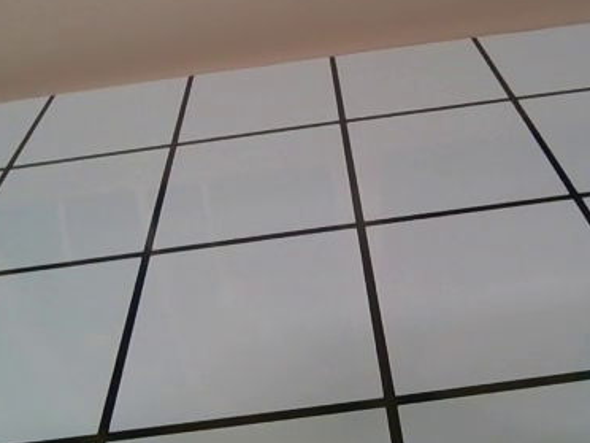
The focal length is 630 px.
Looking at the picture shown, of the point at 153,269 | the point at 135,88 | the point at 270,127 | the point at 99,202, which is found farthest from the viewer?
the point at 135,88

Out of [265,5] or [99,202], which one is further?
[265,5]

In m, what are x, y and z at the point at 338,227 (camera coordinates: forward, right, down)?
(0.291, 0.021, 0.003)

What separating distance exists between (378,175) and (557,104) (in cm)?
12.0

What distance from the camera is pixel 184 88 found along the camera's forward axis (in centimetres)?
44.1

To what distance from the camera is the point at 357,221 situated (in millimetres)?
293

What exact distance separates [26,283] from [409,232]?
0.176 m

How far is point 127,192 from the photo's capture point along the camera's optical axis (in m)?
0.341

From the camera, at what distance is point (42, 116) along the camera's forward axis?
0.436 metres

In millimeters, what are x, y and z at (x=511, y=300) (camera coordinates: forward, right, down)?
(237, 84, 31)

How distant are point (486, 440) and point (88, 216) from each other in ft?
0.744

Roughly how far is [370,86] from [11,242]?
0.227 metres

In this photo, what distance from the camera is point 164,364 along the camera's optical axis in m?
0.239

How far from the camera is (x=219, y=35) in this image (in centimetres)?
46.6

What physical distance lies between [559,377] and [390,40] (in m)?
0.322

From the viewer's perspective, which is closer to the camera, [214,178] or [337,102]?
[214,178]

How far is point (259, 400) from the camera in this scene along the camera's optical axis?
0.218 m

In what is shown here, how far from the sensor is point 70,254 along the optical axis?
1.000 feet

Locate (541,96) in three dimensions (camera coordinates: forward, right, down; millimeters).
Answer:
(363, 145, -73)

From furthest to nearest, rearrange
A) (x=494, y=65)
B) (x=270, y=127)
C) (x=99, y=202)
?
(x=494, y=65)
(x=270, y=127)
(x=99, y=202)

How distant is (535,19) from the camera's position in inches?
18.16

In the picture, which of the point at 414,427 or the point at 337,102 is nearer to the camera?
the point at 414,427

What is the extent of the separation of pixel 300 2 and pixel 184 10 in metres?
0.082
